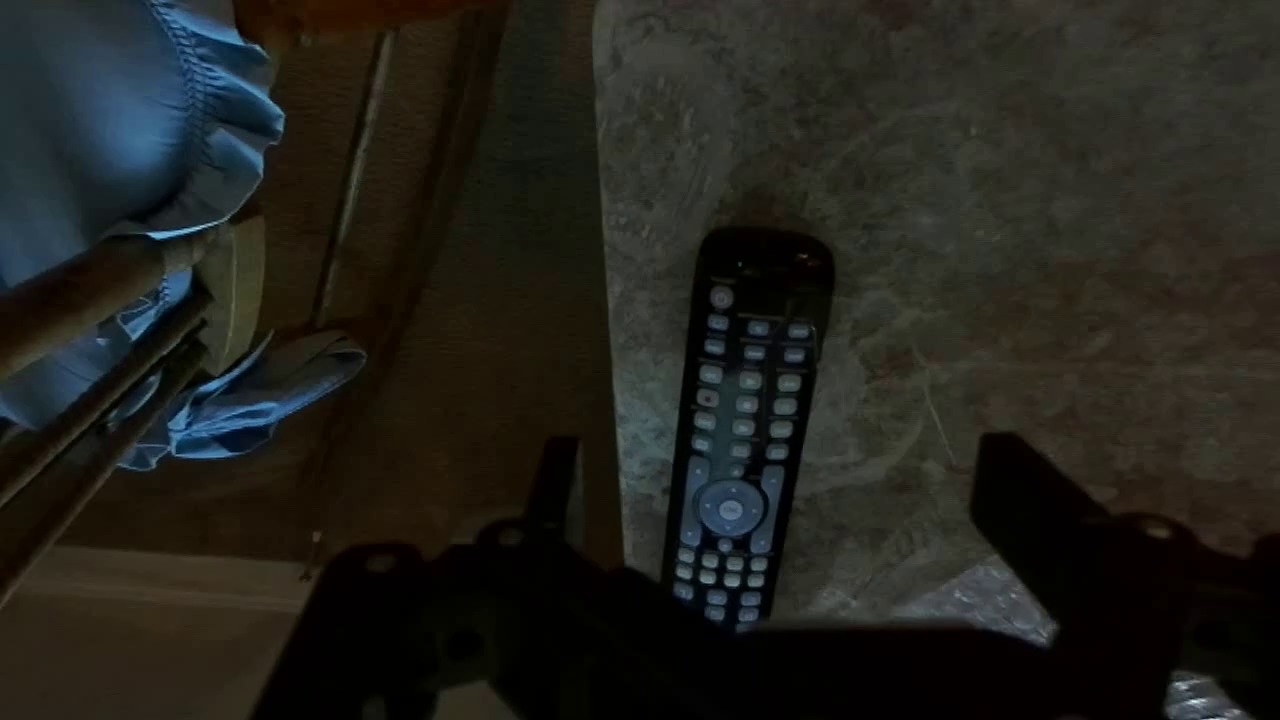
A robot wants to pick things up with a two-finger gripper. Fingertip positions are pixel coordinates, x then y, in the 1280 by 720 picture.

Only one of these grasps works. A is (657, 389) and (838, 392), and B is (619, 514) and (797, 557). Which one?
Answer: A

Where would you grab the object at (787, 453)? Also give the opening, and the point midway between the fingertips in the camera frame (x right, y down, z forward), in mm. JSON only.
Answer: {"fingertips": [[656, 404], [829, 429]], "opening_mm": 69, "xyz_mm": [39, 21, 292]}

